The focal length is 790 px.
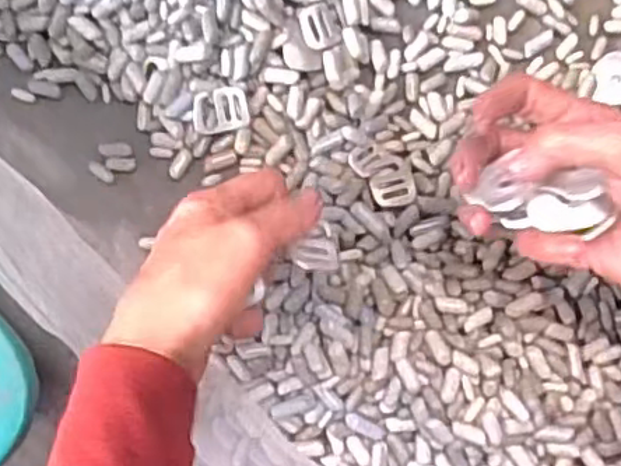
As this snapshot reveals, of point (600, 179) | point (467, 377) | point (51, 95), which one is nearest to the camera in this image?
point (600, 179)

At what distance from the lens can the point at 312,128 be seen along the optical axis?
462 millimetres

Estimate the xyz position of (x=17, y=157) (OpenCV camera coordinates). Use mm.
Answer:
(-174, -45, 465)

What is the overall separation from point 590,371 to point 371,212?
14.9cm

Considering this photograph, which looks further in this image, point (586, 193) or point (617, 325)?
point (617, 325)

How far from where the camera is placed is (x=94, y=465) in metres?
0.283

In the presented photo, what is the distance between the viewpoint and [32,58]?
1.555 feet

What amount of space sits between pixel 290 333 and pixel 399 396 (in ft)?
0.225

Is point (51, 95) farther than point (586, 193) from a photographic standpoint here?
Yes

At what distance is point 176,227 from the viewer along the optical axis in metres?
0.344

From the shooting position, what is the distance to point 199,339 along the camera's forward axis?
31.6 cm

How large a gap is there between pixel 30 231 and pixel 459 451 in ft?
0.847

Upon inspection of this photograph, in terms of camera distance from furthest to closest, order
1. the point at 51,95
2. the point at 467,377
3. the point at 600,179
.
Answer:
the point at 51,95 → the point at 467,377 → the point at 600,179

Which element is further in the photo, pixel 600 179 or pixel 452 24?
pixel 452 24

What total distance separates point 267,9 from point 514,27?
154mm

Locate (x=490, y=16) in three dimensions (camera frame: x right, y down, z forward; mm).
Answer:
(111, -134, 492)

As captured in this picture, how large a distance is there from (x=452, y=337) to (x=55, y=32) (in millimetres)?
287

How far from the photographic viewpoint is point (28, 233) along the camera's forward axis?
37.4 centimetres

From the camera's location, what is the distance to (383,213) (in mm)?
449

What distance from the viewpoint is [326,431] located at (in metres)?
0.445

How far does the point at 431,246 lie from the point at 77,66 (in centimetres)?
23.6

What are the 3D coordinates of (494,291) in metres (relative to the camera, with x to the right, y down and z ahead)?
(0.101, 0.032, 0.437)

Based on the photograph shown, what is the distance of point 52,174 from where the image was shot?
0.466 m
